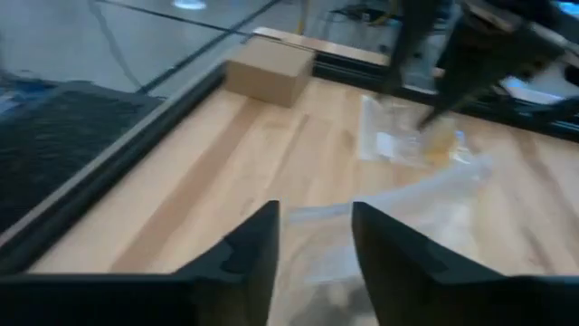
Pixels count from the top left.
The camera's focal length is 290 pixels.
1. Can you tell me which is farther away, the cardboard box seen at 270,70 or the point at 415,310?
The cardboard box seen at 270,70
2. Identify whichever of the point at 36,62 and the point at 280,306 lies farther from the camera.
The point at 36,62
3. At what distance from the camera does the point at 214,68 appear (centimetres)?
44.6 cm
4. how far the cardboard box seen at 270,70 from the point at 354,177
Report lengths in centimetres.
18.9 cm
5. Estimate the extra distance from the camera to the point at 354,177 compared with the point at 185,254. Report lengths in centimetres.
9.7 cm
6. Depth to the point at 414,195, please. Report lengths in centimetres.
33.5 cm
